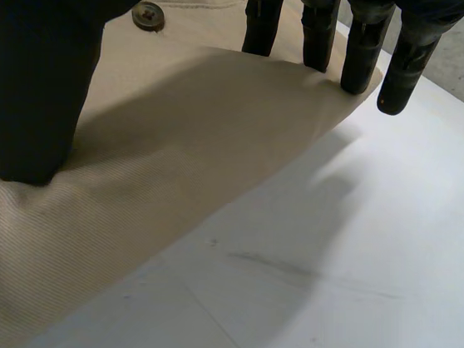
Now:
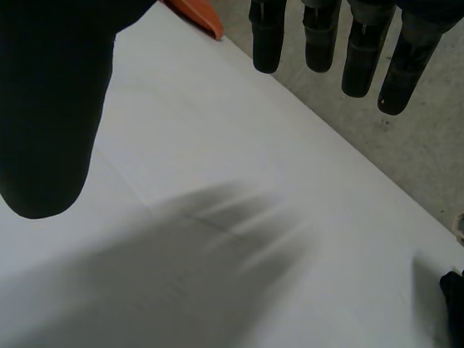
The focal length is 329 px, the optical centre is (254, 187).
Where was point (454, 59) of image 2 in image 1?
out of view
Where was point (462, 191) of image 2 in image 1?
out of view
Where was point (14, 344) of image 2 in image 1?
out of view
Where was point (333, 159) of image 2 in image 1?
[421, 108]
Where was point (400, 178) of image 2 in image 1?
out of view
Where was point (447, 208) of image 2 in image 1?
out of view
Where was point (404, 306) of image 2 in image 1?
out of view
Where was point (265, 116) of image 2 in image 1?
hidden
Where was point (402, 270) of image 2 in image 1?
out of view
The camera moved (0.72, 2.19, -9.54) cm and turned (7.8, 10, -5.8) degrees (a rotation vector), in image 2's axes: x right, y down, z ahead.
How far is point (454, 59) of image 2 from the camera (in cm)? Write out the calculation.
Same point in image 1: out of view, so can't triangulate
Estimated depth ≈ 55.8 cm
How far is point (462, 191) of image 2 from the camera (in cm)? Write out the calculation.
Same point in image 1: out of view, so can't triangulate
Estimated depth ≈ 58.6 cm
